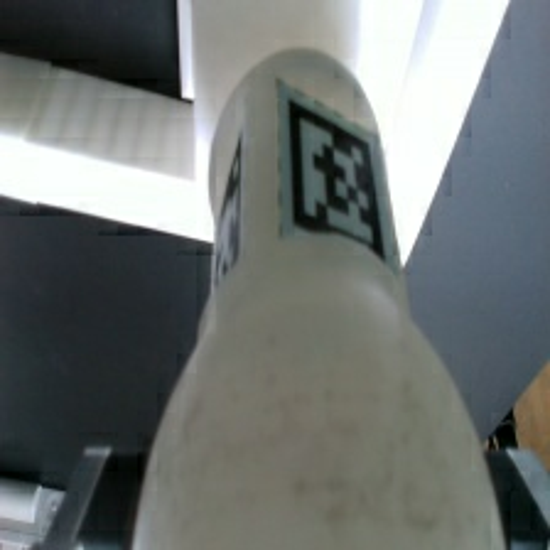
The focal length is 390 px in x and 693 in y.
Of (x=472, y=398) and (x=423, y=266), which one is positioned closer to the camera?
(x=423, y=266)

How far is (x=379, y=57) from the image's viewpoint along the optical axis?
0.360 ft

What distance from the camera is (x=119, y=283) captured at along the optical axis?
244 mm

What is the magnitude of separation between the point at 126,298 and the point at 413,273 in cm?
18.1

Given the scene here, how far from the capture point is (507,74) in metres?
0.176

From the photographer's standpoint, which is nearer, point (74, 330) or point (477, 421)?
point (74, 330)

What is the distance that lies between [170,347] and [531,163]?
227 mm

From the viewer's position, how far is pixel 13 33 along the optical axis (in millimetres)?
169

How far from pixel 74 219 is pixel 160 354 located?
8.3cm

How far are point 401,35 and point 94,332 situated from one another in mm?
236

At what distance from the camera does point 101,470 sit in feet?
0.306

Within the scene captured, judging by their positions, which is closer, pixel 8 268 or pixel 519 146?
pixel 519 146

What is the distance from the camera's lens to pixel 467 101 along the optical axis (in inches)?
5.69

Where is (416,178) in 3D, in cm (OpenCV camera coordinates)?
(5.7, -2.2, 16.2)

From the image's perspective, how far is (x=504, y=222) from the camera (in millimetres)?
217

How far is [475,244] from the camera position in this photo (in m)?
0.225

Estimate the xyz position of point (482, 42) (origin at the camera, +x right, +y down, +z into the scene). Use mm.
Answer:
(70, -44, 134)
